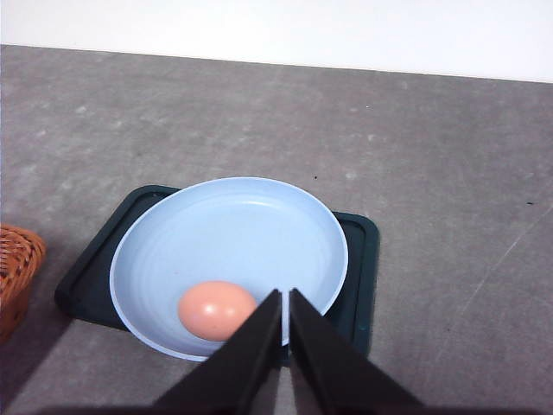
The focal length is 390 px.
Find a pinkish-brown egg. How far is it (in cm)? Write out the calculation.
Location: (213, 307)
Endpoints: (190, 332), (235, 284)
Size in pixels = √((235 − 190)² + (332 − 284)²) = 66 px
Real size ≈ 4.6 cm
Depth = focal length × real size ÷ size in pixels = 390 × 4.6 ÷ 66 = 27.2 cm
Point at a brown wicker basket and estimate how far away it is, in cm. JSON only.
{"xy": [22, 246], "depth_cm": 31.1}
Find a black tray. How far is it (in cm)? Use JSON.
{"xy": [83, 297], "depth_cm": 33.9}
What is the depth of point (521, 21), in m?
0.560
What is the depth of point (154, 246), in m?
0.362
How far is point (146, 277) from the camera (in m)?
0.340
